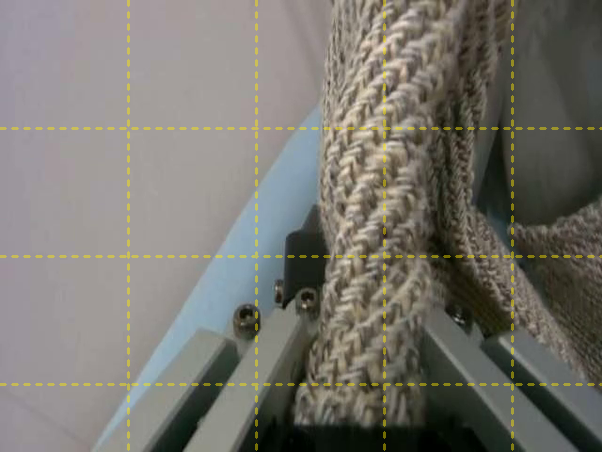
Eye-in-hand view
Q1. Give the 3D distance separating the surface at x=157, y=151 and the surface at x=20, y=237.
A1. roughly 18.6 centimeters

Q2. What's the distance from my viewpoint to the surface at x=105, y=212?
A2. roughly 41.9 centimeters

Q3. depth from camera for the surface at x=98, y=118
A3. roughly 40.4 centimeters

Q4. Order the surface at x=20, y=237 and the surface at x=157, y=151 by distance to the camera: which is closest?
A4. the surface at x=20, y=237

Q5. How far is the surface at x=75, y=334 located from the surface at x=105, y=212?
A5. roughly 12.8 centimeters

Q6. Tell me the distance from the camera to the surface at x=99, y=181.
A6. roughly 41.0 centimeters

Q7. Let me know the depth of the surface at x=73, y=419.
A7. roughly 41.3 centimeters

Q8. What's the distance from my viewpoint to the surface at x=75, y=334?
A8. roughly 40.4 centimeters

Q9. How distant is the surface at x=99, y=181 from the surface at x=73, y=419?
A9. roughly 24.6 centimeters

